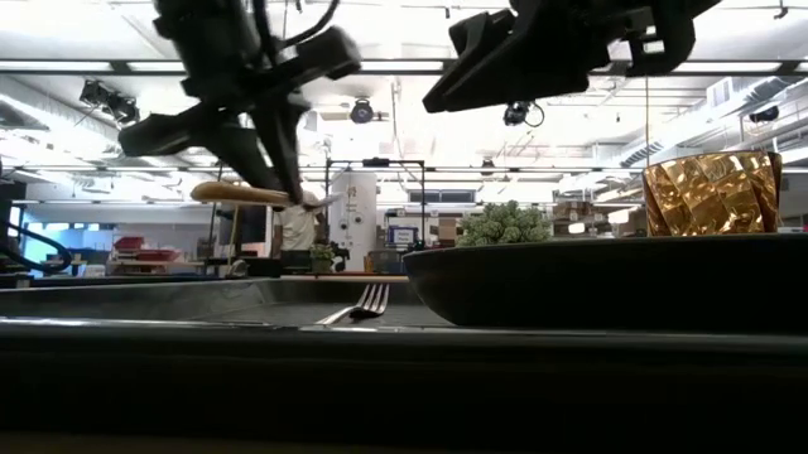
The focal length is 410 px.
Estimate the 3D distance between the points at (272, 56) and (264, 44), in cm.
1.1
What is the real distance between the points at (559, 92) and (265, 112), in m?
0.187
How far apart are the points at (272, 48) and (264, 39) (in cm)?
0.9
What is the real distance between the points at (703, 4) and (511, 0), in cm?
13.2
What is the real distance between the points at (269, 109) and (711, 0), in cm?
30.6
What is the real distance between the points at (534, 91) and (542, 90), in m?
0.004
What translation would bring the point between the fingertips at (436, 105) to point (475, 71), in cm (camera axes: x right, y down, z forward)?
2.0, -1.3, -2.0
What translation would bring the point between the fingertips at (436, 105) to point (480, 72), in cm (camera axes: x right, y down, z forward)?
2.3, -1.3, -1.9
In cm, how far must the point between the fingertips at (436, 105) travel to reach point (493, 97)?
3.4
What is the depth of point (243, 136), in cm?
30.9
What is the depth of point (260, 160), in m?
0.317
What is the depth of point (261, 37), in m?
0.317
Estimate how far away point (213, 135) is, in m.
0.283
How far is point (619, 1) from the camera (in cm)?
21.0
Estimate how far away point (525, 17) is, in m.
0.226
